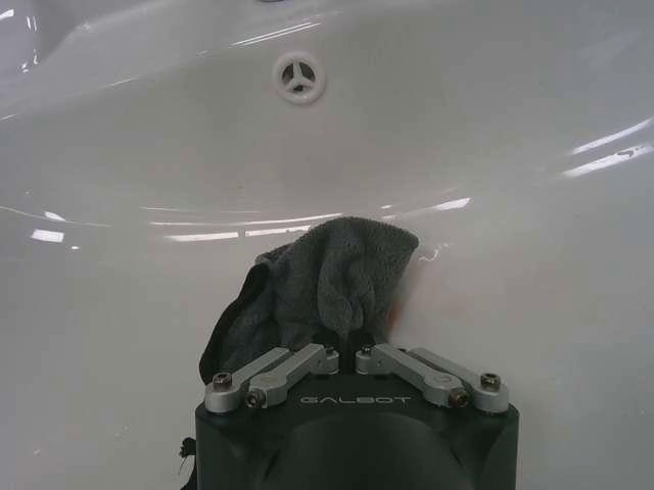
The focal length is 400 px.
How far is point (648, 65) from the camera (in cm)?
18.7
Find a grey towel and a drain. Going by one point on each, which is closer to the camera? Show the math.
Grey towel: pixel (332, 280), depth ~ 18.7 cm
Drain: pixel (298, 74), depth ~ 20.8 cm
Compare the depths: 18.7 < 20.8
Closer to the camera: grey towel
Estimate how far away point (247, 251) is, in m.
0.268
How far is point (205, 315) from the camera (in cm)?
25.9
